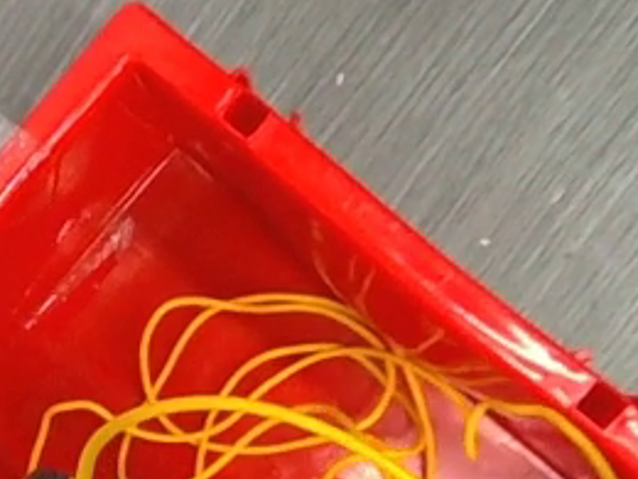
Out of the spot at (1, 381) and the spot at (430, 268), which one is the farther away?
spot at (1, 381)

What is the depth value of the spot at (96, 84), in cm? Number only.
21.8

What distance is there between the spot at (104, 340) and the spot at (430, 268), in cm? Number only.
10.9

need distance the spot at (96, 84) to the spot at (582, 175)
(Unit: cm) Number only.
13.7

Could you figure out which of the spot at (104, 340) and the spot at (622, 411) is farther away?
spot at (104, 340)

How far does the spot at (582, 175) lie from the point of view of this shot, in cm? Number only.
29.7

